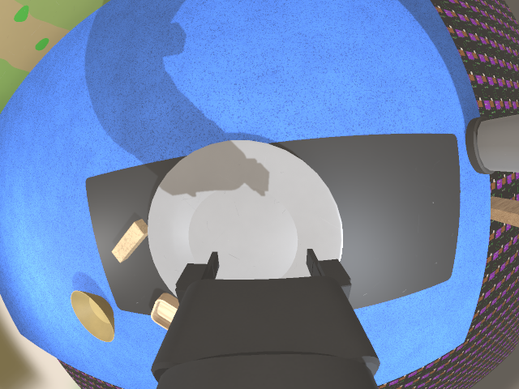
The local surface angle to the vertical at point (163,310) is 89 degrees.
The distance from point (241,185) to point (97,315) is 0.374 meters.
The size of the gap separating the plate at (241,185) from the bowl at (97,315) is 0.143 meters.
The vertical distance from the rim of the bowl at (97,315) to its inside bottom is 0.030 meters.
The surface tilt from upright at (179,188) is 69 degrees.
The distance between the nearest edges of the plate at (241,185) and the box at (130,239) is 0.008 meters.
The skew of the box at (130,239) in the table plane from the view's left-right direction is 42 degrees.
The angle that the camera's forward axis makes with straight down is 8 degrees.
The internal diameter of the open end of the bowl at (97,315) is 0.105 meters.
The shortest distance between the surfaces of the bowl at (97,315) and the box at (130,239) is 0.098 meters.
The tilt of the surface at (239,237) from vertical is 90 degrees.
